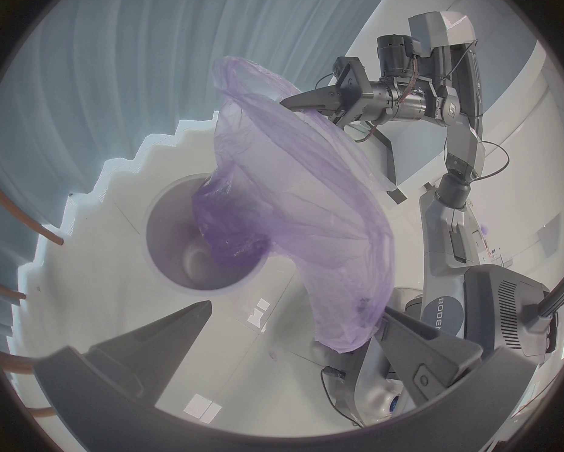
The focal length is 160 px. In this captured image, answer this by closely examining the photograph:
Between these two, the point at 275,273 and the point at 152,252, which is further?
the point at 275,273

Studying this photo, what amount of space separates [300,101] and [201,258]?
17.17 inches

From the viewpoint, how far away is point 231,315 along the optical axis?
0.401m

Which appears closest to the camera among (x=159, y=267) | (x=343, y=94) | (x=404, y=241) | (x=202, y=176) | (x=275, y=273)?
(x=343, y=94)

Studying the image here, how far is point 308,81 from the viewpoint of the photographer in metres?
1.129

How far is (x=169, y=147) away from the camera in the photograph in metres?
0.571

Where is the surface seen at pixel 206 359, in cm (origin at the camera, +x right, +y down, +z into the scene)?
(-20.4, 36.4, 32.3)

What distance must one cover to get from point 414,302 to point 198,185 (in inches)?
21.00

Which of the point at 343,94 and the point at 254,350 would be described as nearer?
the point at 343,94

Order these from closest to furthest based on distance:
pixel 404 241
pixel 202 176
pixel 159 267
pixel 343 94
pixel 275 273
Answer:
pixel 343 94 → pixel 159 267 → pixel 202 176 → pixel 275 273 → pixel 404 241

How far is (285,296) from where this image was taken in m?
0.479

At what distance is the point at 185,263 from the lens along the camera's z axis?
388 millimetres

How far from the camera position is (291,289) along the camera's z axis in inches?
19.52

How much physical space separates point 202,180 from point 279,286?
380 mm

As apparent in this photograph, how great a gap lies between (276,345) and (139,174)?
789 millimetres

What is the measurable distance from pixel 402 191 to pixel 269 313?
118.4 cm

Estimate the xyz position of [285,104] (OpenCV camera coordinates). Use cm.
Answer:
(0.5, -13.9, 15.2)

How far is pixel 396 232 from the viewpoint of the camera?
2.884ft

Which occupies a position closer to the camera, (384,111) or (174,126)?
(384,111)

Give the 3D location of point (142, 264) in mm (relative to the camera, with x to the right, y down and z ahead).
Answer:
(-417, 115, 366)

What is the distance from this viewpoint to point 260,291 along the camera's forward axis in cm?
46.1

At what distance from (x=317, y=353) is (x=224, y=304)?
342mm

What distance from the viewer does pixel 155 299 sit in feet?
1.126
